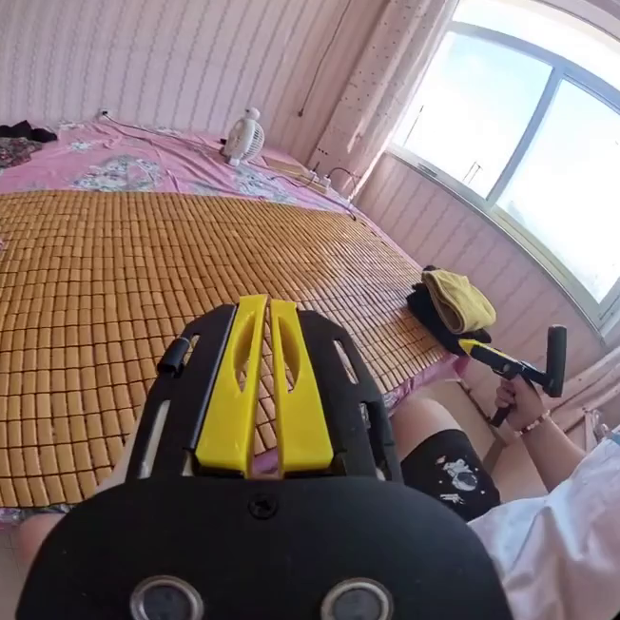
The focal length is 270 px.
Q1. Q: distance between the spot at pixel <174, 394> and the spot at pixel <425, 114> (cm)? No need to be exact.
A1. 223 cm

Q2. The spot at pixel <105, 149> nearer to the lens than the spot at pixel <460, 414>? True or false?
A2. true

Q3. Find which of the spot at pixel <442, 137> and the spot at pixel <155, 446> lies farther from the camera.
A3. the spot at pixel <442, 137>

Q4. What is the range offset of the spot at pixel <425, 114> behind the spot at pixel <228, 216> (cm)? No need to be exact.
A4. 77 cm

